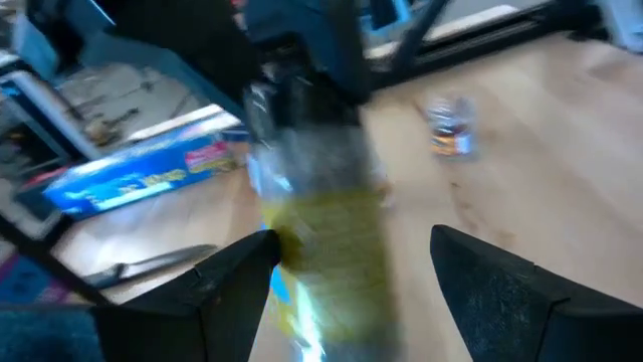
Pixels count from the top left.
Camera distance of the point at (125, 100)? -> 360.1 cm
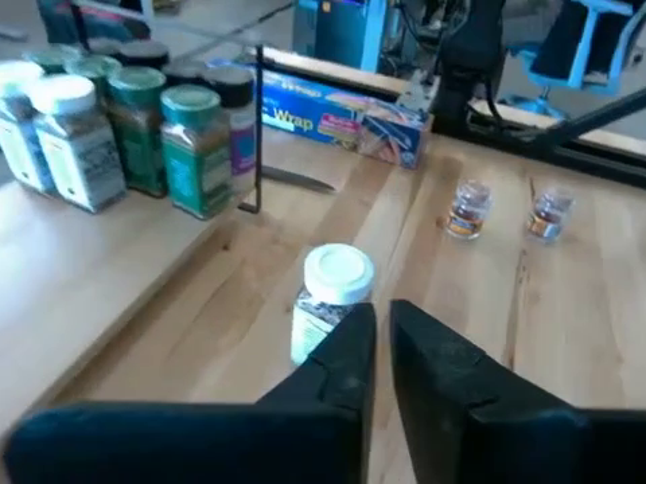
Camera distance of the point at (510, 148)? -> 64.2 cm
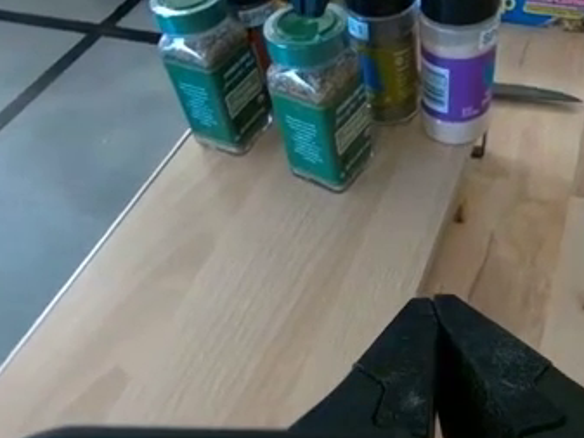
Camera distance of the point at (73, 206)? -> 166.8 cm
